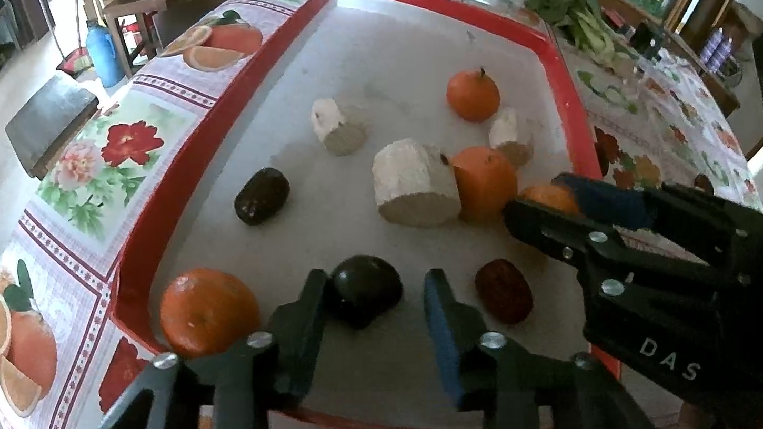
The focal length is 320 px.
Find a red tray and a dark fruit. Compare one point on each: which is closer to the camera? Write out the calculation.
Red tray: pixel (336, 57), depth ≈ 21.1 cm
Dark fruit: pixel (367, 294), depth ≈ 10.8 cm
Compare the depths: 10.8 < 21.1
Answer: dark fruit
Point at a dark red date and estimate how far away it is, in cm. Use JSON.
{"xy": [503, 289], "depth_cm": 12.1}
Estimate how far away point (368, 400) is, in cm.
10.5
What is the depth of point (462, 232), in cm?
14.9
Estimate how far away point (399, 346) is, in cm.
11.8
